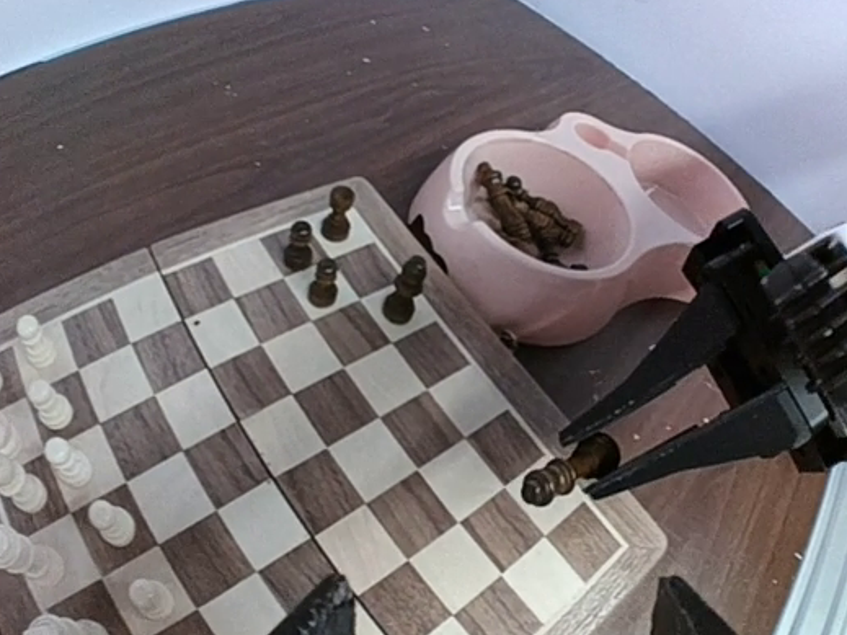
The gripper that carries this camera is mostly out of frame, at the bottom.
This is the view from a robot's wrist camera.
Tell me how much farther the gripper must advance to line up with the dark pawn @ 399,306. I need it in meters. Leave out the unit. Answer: 0.193
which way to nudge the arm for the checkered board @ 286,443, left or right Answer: left
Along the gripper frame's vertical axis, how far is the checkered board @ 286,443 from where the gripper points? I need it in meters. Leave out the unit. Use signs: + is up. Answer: -0.056
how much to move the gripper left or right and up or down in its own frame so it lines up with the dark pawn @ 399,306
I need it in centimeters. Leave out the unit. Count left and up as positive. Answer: 5.5, -2.1
